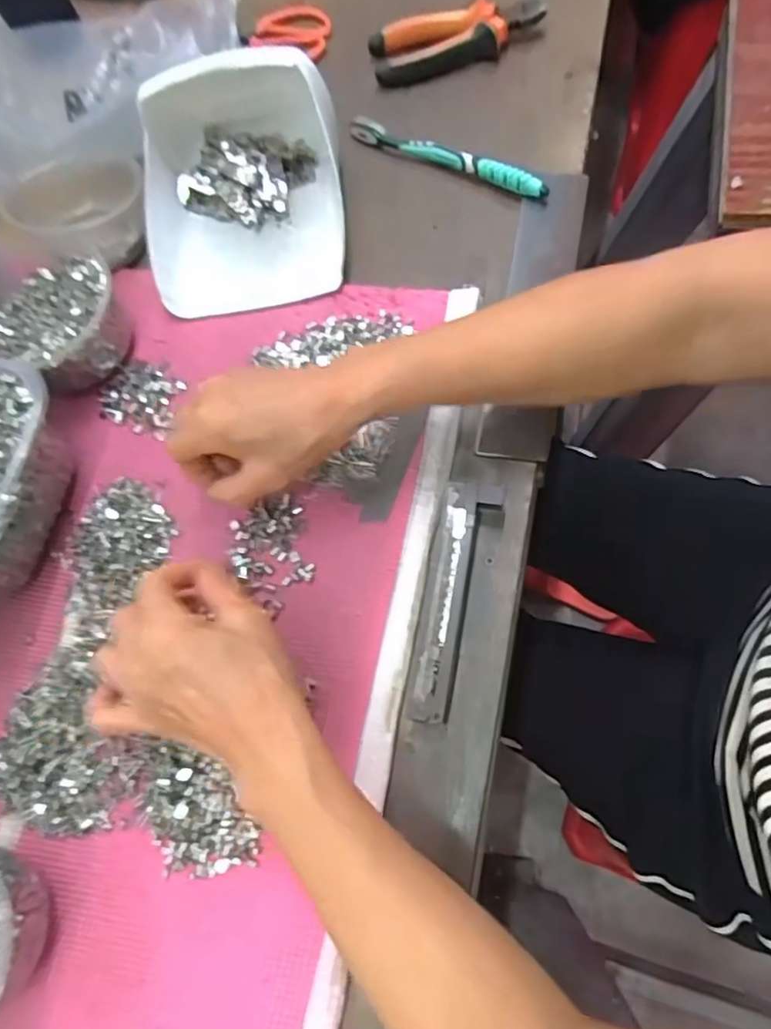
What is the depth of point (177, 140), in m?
0.426
